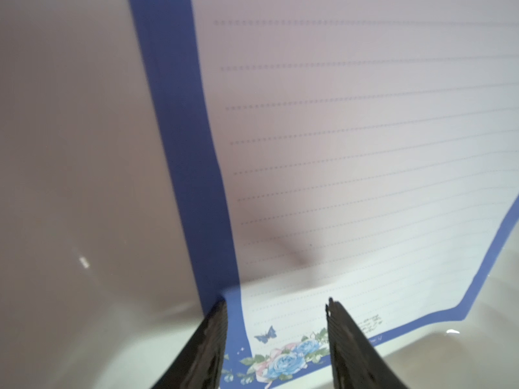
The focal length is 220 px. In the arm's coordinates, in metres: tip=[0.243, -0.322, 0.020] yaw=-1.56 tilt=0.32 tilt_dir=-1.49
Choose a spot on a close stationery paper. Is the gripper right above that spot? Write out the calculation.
Close stationery paper: pixel (366, 128)
Going straight down, the gripper lands at: (270, 299)
Gap right in the picture ≈ 0.034 m
Gap up in the picture ≈ 0.073 m
Picture right, in the arm's axes = (cos(yaw), sin(yaw)) = (cos(-1.56), sin(-1.56)) = (0.011, -1.000)
Picture up, in the arm's axes = (-sin(yaw), cos(yaw)) = (1.000, 0.011)
Move = gap right × picture right + gap up × picture up = 0.034 × (0.011, -1.000) + 0.073 × (1.000, 0.011) = (0.073, -0.033) m
Goal = tip + move = (0.243, -0.322) + (0.073, -0.033) = (0.316, -0.355) m
Length of the move = √(0.073² + (-0.033)²) = 0.080 m
Lined up (within 0.02 m)? 0.080 ≥ 0.02, so no
